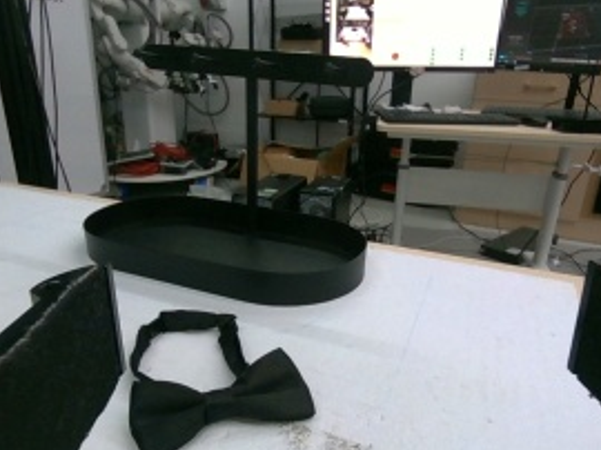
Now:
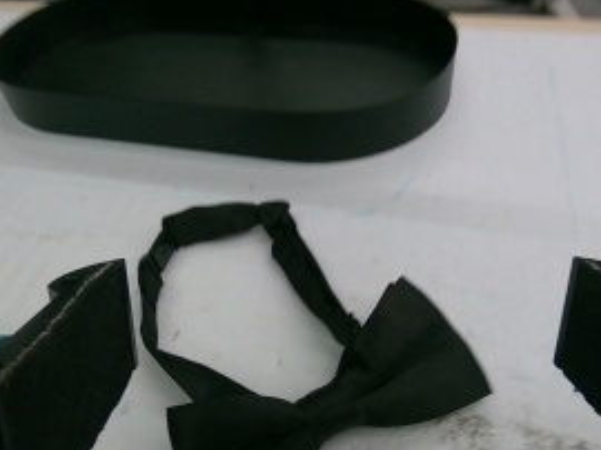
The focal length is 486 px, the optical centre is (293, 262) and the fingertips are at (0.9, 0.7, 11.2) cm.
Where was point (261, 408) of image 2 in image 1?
[181, 390]
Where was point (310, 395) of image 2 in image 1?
[211, 391]
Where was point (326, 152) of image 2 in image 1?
[274, 299]
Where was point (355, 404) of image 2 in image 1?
[233, 399]
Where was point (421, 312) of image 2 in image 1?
[286, 366]
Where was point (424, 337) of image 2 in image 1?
[283, 378]
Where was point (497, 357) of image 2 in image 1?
[328, 404]
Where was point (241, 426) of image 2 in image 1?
[169, 397]
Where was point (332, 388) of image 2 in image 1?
[224, 390]
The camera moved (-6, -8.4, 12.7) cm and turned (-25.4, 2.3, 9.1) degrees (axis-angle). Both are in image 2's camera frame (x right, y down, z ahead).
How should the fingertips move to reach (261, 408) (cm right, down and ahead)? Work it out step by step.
Same point in image 1: (181, 390)
Lens distortion: small
Without the rotation = (181, 390) rotated by (25.4, -2.3, -9.1) degrees = (167, 189)
Shift in y = 189 - 408 = -219 px
Pixels from centre = 189 - 262 = -73 px
Depth = (focal length · move down - pixels from centre · move ahead) / shift = (486 · (-8.4) - (-73) · 12.7) / (-219) = (-4082.4 - (-927.1)) / (-219) = -3155.3 / (-219) = 14.4 cm
Right of the camera = (x - centre x) · depth / focal length = (261 - 293) · 14.4 / 486 = -0.9 cm
Down from the camera = (y - centre y) · depth / focal length = (408 - 262) · 14.4 / 486 = 4.3 cm
From the fingertips = (right, down, depth) - fingertips = (-0.9, 4.3, 14.4) - (0.9, 0.7, 11.2) = (-1.8, 3.6, 3.2) cm
Would the fingertips close on that exact spot? no
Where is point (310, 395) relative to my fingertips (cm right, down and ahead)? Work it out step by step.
Same point in image 1: (211, 391)
Lens distortion: small
Without the rotation = (211, 391) rotated by (25.4, -2.3, -9.1) degrees = (197, 185)
Shift in y = 185 - 395 = -210 px
Pixels from centre = 185 - 262 = -77 px
Depth = (focal length · move down - pixels from centre · move ahead) / shift = (486 · (-8.4) - (-77) · 12.7) / (-210) = (-4082.4 - (-977.9)) / (-210) = -3104.5 / (-210) = 14.8 cm
Right of the camera = (x - centre x) · depth / focal length = (310 - 293) · 14.8 / 486 = 0.5 cm
Down from the camera = (y - centre y) · depth / focal length = (395 - 262) · 14.8 / 486 = 4.1 cm
From the fingertips = (right, down, depth) - fingertips = (0.5, 4.1, 14.8) - (0.9, 0.7, 11.2) = (-0.4, 3.4, 3.6) cm
Would the fingertips close on that exact spot? no
